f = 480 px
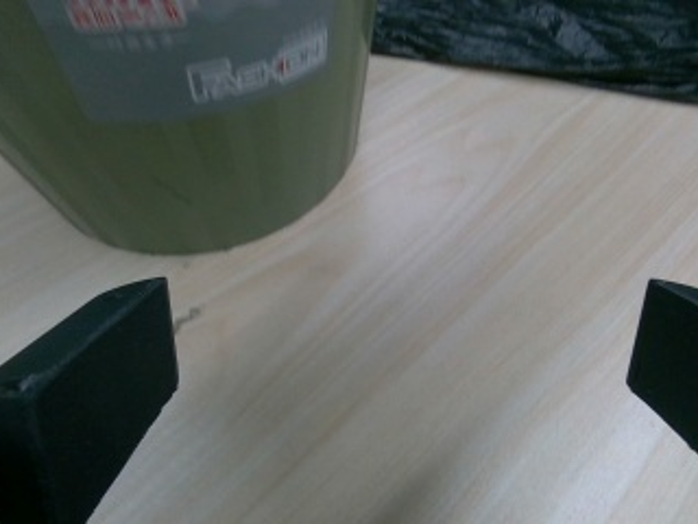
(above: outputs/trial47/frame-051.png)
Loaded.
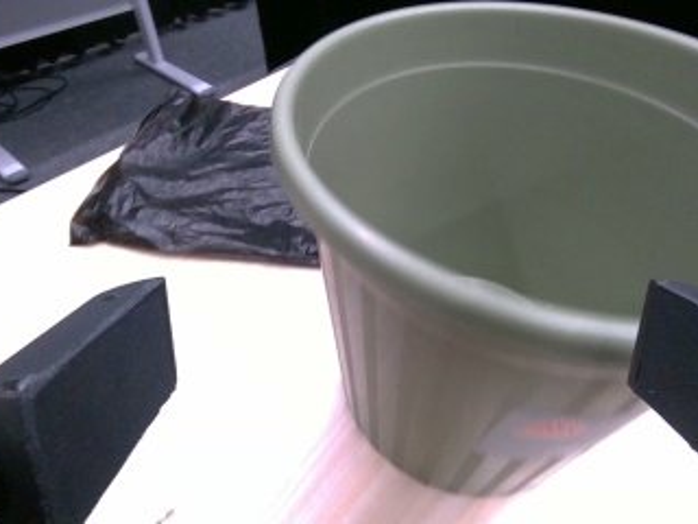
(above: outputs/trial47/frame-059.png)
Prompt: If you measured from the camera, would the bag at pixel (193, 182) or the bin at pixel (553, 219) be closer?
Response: bin

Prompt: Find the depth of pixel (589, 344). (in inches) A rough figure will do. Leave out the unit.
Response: 5

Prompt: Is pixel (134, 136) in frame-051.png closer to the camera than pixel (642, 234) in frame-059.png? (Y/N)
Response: Y

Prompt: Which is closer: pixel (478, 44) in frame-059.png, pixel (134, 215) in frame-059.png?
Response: pixel (478, 44) in frame-059.png

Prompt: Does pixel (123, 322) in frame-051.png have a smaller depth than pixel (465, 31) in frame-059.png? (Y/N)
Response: Y

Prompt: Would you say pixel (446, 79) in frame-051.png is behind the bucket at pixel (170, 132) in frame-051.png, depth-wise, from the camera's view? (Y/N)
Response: Y

